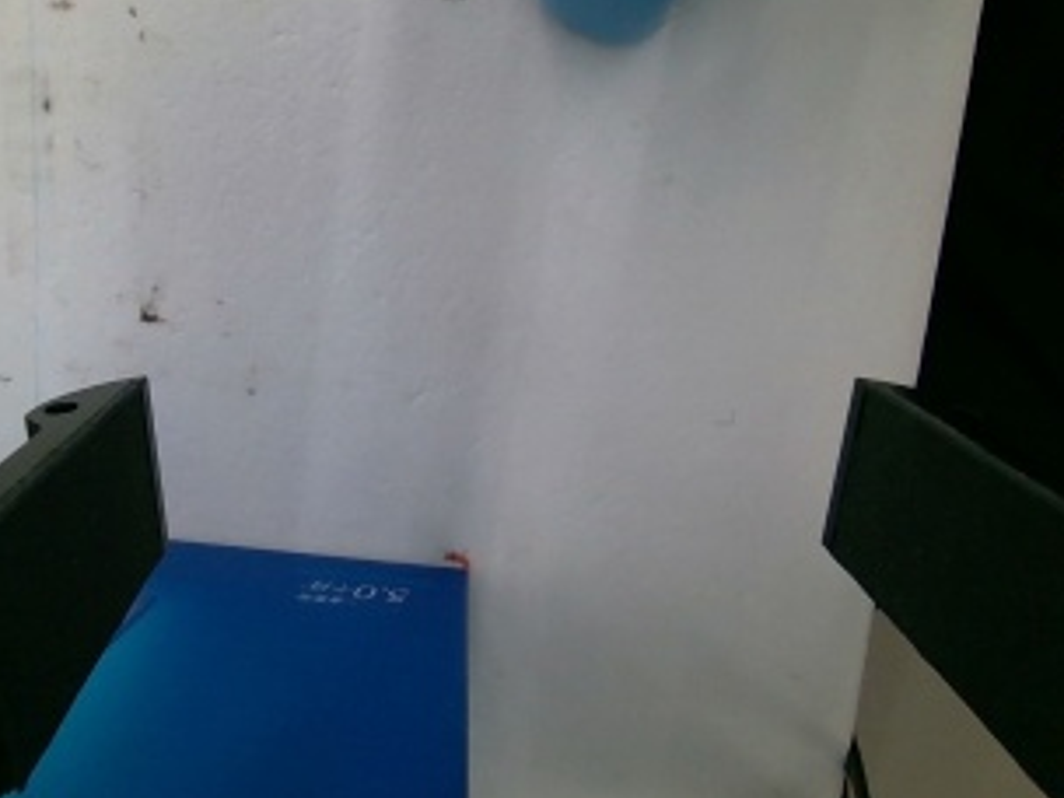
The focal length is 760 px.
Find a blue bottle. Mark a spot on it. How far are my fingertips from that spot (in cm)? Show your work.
Where the fingertips would meet: at (496, 438), depth: about 11.2 cm
Blue bottle: at (610, 8), depth: about 23.1 cm
Forward = object depth - fingertip depth = 23.1 - 11.2 = 11.9 cm
Right of the fingertips: about 4.7 cm
Down from the fingertips: about -12.5 cm
Straight-line distance = sqrt(forward^2 + right^2 + down^2) = sqrt(11.9^2 + 4.7^2 + (-12.5)^2) = 17.9 cm
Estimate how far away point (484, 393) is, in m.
0.25
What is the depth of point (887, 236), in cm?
23.9
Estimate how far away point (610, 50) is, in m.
0.23
